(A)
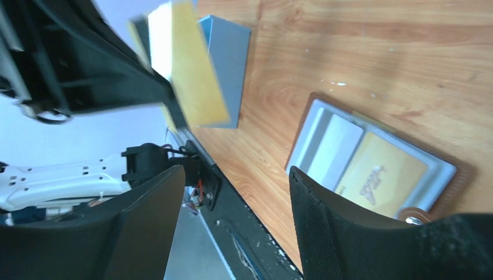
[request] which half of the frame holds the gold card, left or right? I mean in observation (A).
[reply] Right
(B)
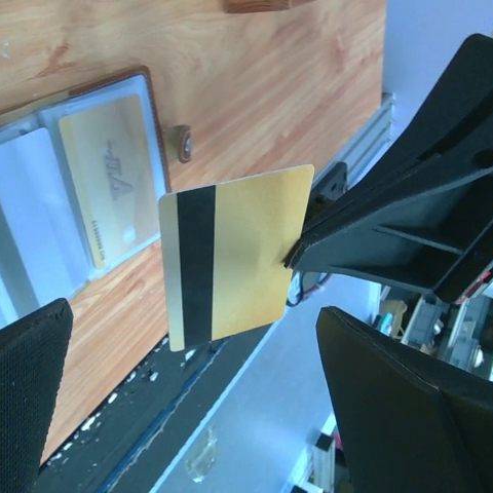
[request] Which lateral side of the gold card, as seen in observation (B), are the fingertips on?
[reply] Right
